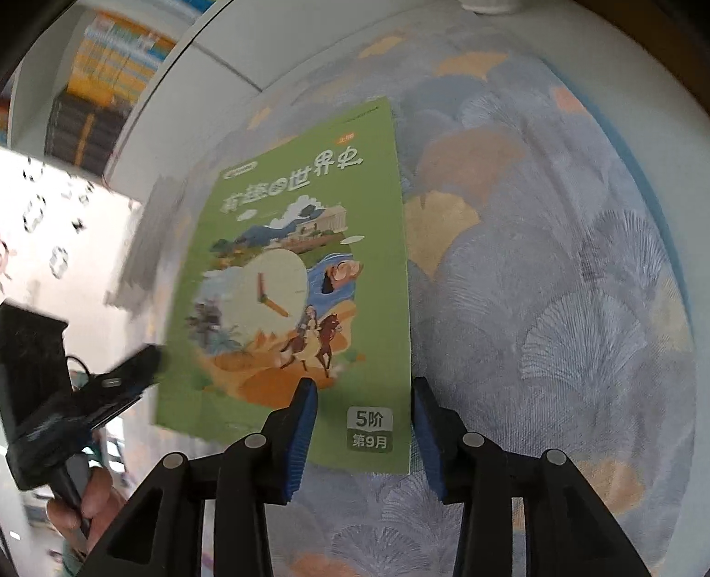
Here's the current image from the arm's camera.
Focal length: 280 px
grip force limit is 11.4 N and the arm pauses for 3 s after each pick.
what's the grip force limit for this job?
the grip force limit is 11.4 N.
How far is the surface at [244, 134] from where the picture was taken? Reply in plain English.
It's 304 mm away.
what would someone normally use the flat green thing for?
reading and learning
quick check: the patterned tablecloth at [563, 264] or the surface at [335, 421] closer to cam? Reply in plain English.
The nearer one is the patterned tablecloth at [563, 264].
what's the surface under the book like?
it's covered with a greyish-blue cloth that has a fan or leaf pattern with some yellow and orange patches.
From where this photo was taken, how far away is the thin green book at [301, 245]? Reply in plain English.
180 mm or so.
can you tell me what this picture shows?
a green book with chinese writing and a clock on its illustrated cover lies on a patterned cloth, with black gripper fingers in front of it and part of a hand at the left.
